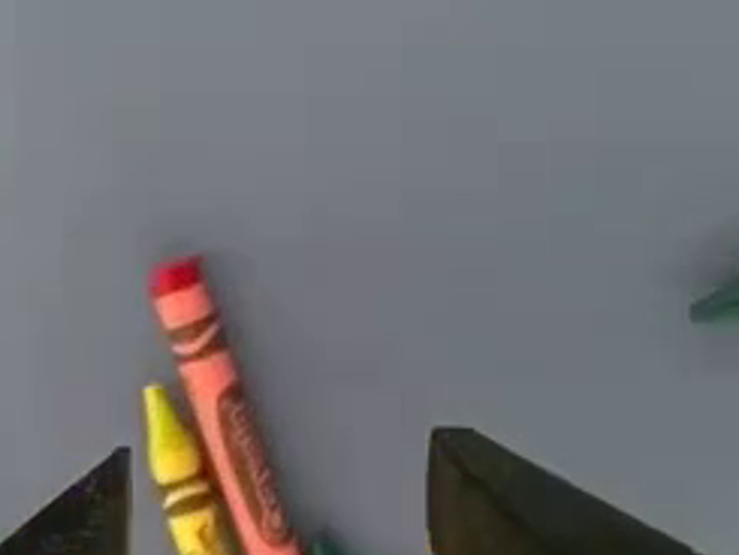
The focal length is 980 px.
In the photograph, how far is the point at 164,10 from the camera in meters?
0.16

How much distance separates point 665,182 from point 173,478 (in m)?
0.09

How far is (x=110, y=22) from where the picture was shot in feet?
0.53

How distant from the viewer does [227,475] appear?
166mm

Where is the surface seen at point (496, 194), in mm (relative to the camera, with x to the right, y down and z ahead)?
(19, -13, 162)

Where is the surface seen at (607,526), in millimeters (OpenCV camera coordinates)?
(19, 20, 84)

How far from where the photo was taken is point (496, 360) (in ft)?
0.55

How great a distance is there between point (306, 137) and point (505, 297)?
0.135 ft

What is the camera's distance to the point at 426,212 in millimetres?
163

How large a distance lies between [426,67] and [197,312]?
2.13 inches

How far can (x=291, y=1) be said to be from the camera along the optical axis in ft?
0.52

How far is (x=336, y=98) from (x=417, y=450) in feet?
0.20

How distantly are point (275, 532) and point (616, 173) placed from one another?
0.08 meters

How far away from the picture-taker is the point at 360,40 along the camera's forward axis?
15.9 centimetres

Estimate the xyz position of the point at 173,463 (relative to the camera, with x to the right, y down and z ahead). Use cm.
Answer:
(-3.5, 3.3, 16.8)

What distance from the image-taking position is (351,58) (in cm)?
16.0

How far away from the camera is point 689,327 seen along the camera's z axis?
16.3cm

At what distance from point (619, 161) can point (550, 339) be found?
29mm
